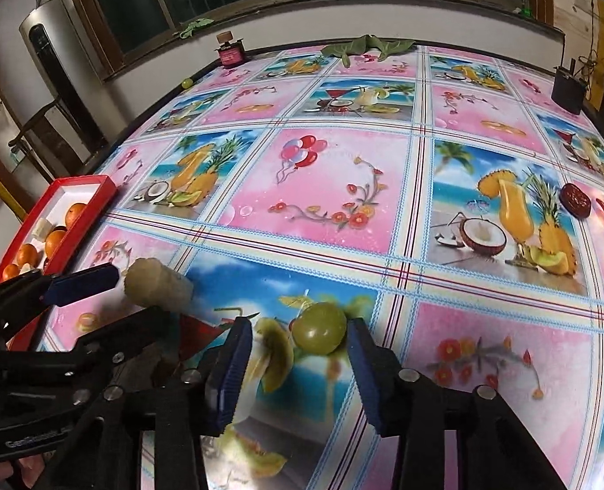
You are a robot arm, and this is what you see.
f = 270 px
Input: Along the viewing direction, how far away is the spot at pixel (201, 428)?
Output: approximately 5.9 cm
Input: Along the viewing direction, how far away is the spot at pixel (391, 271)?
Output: approximately 14.5 cm
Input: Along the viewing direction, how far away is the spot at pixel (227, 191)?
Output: approximately 21.8 cm
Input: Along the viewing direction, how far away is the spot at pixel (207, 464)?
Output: approximately 9.8 cm
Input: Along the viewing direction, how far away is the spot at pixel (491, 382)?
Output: approximately 9.6 cm
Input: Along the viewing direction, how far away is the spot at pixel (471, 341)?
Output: approximately 11.2 cm
